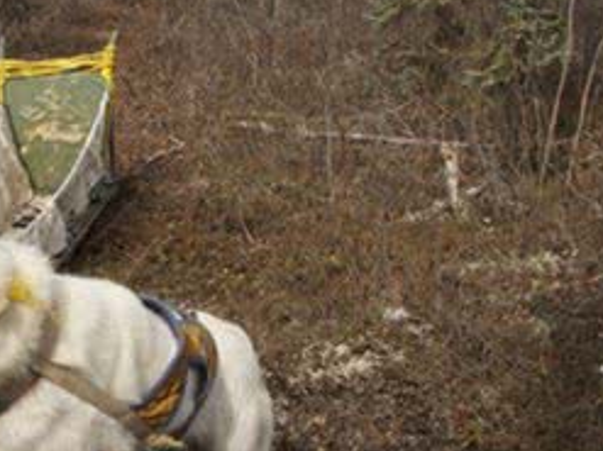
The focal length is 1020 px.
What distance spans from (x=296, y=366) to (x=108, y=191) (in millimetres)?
2933

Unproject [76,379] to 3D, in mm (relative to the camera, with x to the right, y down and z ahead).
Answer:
(-659, 456, 2938)

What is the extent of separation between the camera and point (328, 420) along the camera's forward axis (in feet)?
17.0

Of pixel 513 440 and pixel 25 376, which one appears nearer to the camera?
pixel 25 376

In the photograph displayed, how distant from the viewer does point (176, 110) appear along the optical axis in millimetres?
11553

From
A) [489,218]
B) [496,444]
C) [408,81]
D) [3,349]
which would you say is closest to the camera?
[3,349]

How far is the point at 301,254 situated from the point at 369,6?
18.3ft

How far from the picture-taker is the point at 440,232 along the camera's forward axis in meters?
7.84

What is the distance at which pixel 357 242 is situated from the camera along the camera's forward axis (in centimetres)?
766

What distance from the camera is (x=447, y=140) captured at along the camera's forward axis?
955cm

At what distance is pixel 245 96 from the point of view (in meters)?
11.7

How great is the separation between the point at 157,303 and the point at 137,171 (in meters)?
6.20

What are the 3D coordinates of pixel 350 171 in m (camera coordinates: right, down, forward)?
(0.41, -0.47, 9.17)

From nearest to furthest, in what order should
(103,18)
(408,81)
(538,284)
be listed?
(538,284) → (408,81) → (103,18)

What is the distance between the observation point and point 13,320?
9.30 feet

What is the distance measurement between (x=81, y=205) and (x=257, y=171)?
91.0 inches

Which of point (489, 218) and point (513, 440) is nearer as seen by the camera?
point (513, 440)

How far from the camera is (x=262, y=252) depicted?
768cm

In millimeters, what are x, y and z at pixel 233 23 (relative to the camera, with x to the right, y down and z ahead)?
(-928, -2744, 13820)

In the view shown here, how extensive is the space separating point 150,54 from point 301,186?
7386 millimetres

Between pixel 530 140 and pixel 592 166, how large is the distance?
1.72 feet

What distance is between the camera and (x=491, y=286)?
7.00 metres

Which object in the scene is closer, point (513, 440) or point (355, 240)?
point (513, 440)
